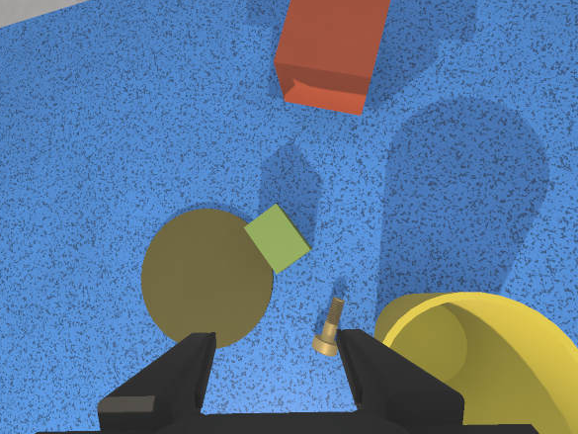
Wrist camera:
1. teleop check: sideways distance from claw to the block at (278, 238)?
right 3mm
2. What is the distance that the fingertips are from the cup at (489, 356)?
about 126mm
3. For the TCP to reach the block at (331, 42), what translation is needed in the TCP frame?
right 31mm; up 119mm; forward 86mm
